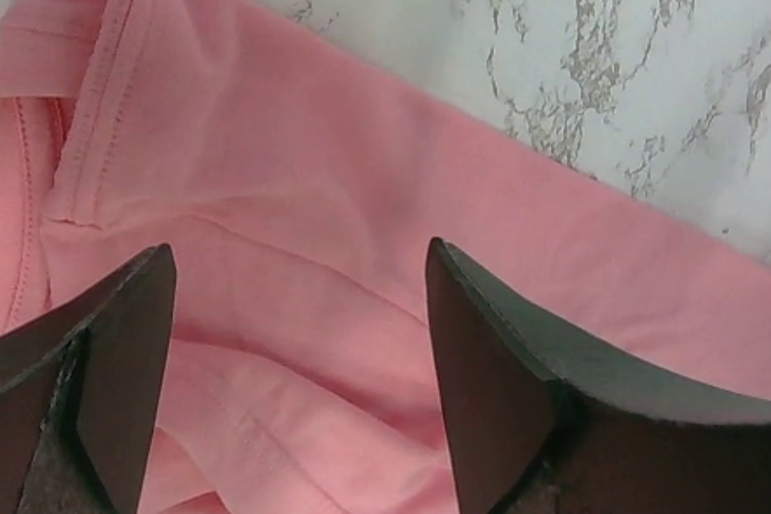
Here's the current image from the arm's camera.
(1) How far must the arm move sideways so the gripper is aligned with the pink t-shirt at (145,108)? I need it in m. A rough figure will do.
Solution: 0.04 m left, more or less.
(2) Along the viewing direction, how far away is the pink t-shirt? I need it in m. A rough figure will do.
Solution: Around 0.17 m.
